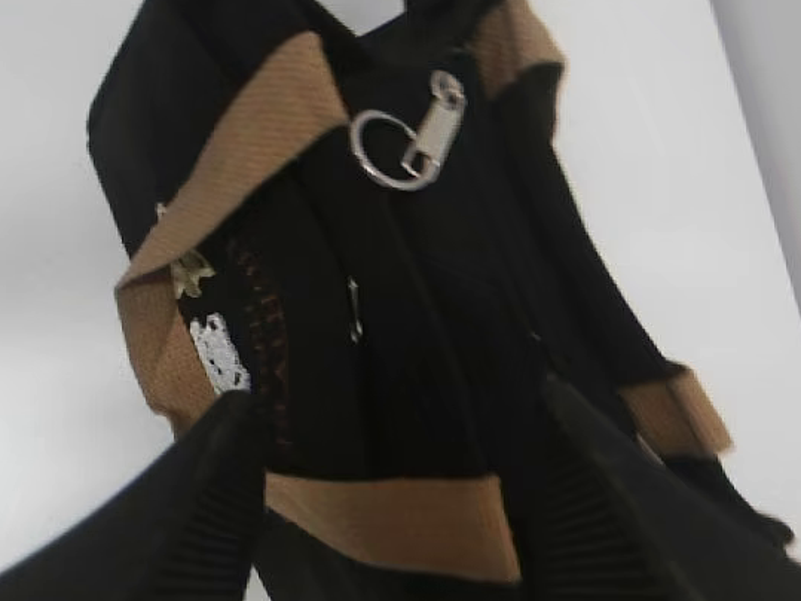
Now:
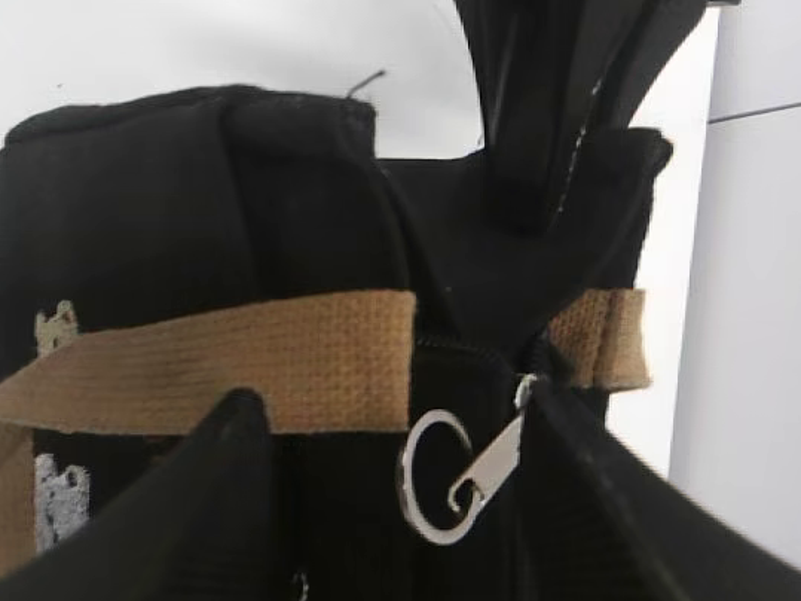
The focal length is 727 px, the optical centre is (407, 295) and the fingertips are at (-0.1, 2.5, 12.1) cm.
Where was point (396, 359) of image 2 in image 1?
[319, 76]
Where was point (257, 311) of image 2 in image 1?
[237, 103]
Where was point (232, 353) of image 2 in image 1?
[235, 139]
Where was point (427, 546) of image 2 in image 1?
[395, 191]
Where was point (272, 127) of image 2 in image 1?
out of view
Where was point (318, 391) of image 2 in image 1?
[285, 125]
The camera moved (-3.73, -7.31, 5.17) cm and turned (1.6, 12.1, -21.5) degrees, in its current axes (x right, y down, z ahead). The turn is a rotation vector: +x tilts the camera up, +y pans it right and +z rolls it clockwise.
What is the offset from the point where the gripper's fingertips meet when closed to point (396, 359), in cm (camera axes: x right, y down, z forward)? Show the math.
Same point in image 1: (319, 76)
Lens distortion: small
With the camera's turn undone = (319, 76) rotated by (-1.6, -12.1, 21.5) degrees = (249, 44)
Disparity in y = 44 - 359 = -315 px
Pixels from centre = 44 - 295 = -251 px
Depth = (focal length * move down - pixels from centre * move ahead) / disparity = (727 * (-7.31) - (-251) * 5.17) / (-315) = (-5314.37 - (-1297.67)) / (-315) = -4016.7 / (-315) = 12.8 cm
Right of the camera = (x - centre x) * depth / focal length = (396 - 407) * 12.8 / 727 = -0.2 cm
Down from the camera = (y - centre y) * depth / focal length = (359 - 295) * 12.8 / 727 = 1.1 cm
From the fingertips = (right, down, depth) - fingertips = (-0.2, 1.1, 12.8) - (-0.1, 2.5, 12.1) = (-0.1, -1.4, 0.7) cm
Between the fingers? maybe
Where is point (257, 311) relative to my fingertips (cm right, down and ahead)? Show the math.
Same point in image 1: (237, 103)
Lens distortion: small
With the camera's turn undone = (237, 103) rotated by (-1.6, -12.1, 21.5) degrees = (156, 32)
Disparity in y = 32 - 311 = -279 px
Pixels from centre = 32 - 295 = -263 px
Depth = (focal length * move down - pixels from centre * move ahead) / disparity = (727 * (-7.31) - (-263) * 5.17) / (-279) = (-5314.37 - (-1359.71)) / (-279) = -3954.66 / (-279) = 14.2 cm
Right of the camera = (x - centre x) * depth / focal length = (257 - 407) * 14.2 / 727 = -2.9 cm
Down from the camera = (y - centre y) * depth / focal length = (311 - 295) * 14.2 / 727 = 0.3 cm
From the fingertips = (right, down, depth) - fingertips = (-2.9, 0.3, 14.2) - (-0.1, 2.5, 12.1) = (-2.8, -2.2, 2.1) cm
Between the fingers? no
